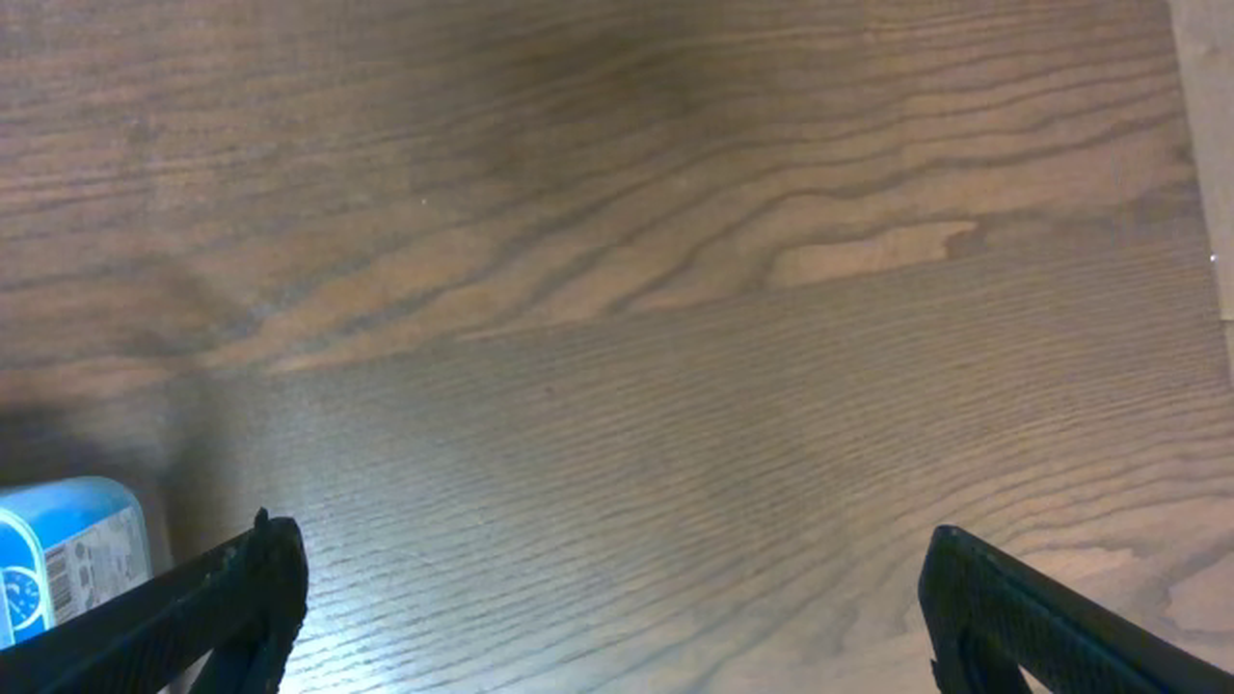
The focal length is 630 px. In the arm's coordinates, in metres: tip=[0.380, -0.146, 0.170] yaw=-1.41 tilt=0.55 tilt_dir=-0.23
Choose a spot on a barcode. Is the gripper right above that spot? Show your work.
Barcode: pixel (58, 558)
Spot straight below the gripper: (519, 456)
Offset right in the picture ≈ -0.147 m
Offset up in the picture ≈ -0.025 m
Picture right, in the arm's axes = (cos(yaw), sin(yaw)) = (cos(-1.41), sin(-1.41)) = (0.160, -0.987)
Picture up, in the arm's axes = (-sin(yaw), cos(yaw)) = (0.987, 0.160)
Move = offset right × picture right + offset up × picture up = -0.147 × (0.160, -0.987) + (-0.025) × (0.987, 0.160) = (-0.048, 0.141) m
New position = tip + move = (0.380, -0.146) + (-0.048, 0.141) = (0.332, -0.005) m
Length of the move = √((-0.048)² + 0.141²) = 0.149 m
Lined up (within 0.02 m)? 0.149 ≥ 0.02, so no
